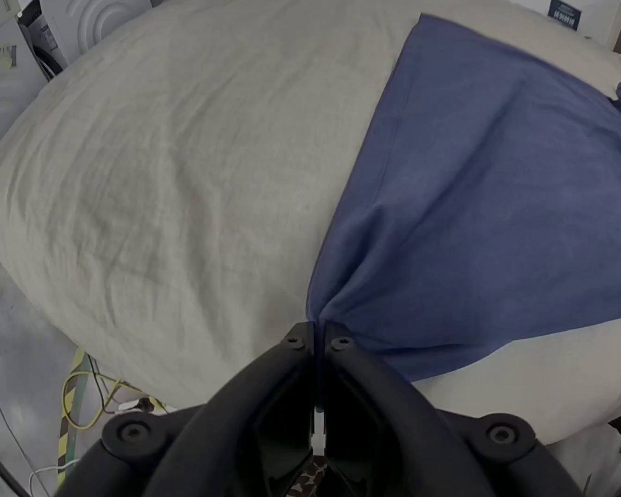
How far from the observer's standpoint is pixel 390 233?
146 mm

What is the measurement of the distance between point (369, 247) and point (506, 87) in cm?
26.2

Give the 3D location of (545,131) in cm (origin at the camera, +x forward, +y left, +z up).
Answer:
(17.9, -24.1, 10.9)

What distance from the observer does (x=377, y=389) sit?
0.224 feet

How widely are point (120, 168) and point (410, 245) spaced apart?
0.824 feet

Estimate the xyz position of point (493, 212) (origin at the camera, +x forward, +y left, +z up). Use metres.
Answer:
(0.153, -0.126, 0.021)

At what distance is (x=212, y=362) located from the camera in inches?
5.11

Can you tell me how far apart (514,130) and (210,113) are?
0.964ft

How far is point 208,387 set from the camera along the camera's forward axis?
12.7 centimetres

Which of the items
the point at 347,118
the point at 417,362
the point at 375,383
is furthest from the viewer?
the point at 347,118

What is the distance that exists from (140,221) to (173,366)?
0.346ft

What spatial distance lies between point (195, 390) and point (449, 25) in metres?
0.544

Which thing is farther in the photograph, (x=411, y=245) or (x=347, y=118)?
(x=347, y=118)

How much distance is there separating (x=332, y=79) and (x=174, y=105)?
17.2cm

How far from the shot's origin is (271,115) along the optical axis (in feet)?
0.676

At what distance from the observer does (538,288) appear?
0.131 metres

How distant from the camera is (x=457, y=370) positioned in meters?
0.129

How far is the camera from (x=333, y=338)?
0.097 metres

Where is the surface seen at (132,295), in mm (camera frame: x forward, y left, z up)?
(147, 116, -35)

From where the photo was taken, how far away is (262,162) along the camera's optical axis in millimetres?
183

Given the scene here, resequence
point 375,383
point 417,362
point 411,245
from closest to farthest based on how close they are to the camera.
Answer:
point 375,383 → point 417,362 → point 411,245

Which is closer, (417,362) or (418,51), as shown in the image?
(417,362)

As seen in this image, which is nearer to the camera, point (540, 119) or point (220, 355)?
point (220, 355)
